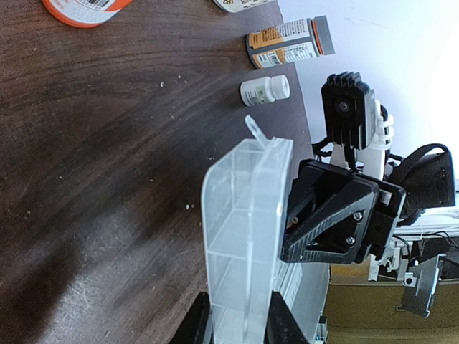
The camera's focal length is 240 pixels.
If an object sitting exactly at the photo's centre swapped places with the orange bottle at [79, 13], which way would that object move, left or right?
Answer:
left
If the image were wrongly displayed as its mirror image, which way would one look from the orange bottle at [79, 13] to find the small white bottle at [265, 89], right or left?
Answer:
left
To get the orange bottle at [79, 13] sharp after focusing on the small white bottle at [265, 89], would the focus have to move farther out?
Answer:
no
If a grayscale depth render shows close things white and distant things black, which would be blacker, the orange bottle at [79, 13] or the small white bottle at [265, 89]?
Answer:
the small white bottle
